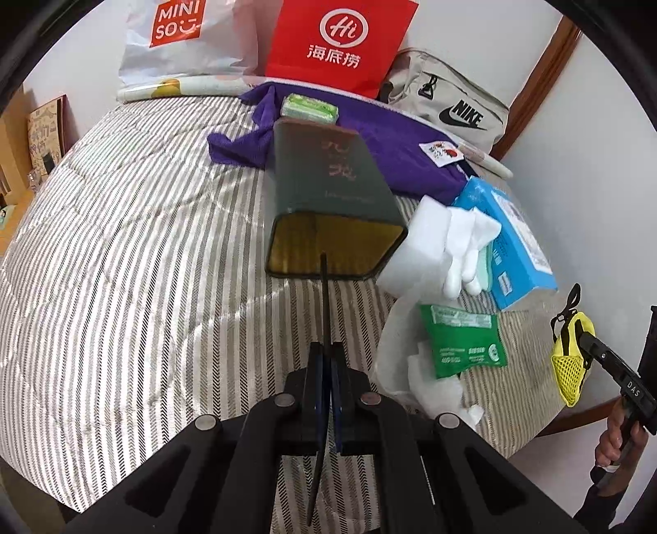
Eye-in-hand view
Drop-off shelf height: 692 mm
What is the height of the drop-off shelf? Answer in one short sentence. The drop-off shelf height is 692 mm.
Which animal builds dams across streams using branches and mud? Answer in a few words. The beaver
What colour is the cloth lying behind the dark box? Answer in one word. Purple
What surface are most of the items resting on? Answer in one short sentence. They are resting on a striped, quilted cover.
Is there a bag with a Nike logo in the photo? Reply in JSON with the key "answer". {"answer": "yes"}
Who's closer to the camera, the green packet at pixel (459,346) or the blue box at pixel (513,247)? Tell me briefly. The green packet, I think.
